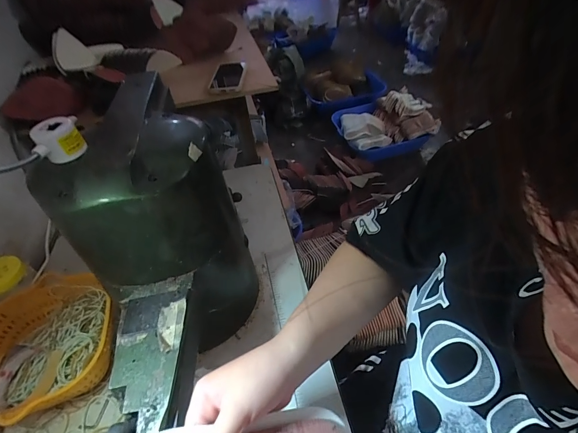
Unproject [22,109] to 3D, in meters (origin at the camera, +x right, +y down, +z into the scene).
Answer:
(-0.544, -0.218, 0.637)

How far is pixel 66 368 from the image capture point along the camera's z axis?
44.1cm

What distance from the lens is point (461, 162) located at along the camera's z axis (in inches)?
10.07

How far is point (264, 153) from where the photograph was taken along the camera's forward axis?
4.333 feet

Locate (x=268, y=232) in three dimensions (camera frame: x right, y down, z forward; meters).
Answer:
(-0.047, 0.036, 0.696)

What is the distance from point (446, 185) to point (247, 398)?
0.807 ft

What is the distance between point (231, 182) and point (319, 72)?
4.688ft

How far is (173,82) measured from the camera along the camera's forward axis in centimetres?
87.6

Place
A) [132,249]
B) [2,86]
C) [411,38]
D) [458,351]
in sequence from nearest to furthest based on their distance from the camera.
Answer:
1. [458,351]
2. [132,249]
3. [2,86]
4. [411,38]

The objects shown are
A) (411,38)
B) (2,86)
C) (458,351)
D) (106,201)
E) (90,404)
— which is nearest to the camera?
(458,351)

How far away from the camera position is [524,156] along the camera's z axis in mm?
238

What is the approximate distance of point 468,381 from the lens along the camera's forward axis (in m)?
0.218

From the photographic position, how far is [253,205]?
29.23 inches

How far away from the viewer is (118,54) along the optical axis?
28.58 inches

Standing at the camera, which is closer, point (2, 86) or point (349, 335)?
point (349, 335)

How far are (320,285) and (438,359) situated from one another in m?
0.154

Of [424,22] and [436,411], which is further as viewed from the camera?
[424,22]

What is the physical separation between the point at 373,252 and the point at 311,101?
1849mm

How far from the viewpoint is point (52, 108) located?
0.644m

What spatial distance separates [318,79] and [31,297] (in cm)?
178.0

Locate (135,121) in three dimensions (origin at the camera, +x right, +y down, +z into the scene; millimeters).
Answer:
(-188, -116, 383)

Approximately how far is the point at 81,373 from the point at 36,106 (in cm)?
54.5

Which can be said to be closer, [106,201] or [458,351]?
[458,351]
